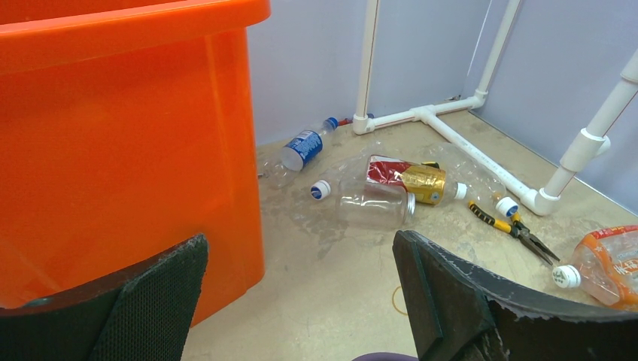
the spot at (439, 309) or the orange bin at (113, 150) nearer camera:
The spot at (439, 309)
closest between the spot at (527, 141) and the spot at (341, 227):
The spot at (341, 227)
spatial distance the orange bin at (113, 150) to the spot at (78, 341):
20.4 centimeters
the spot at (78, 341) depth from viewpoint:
6.5 centimeters
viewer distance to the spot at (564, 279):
45.4 centimeters
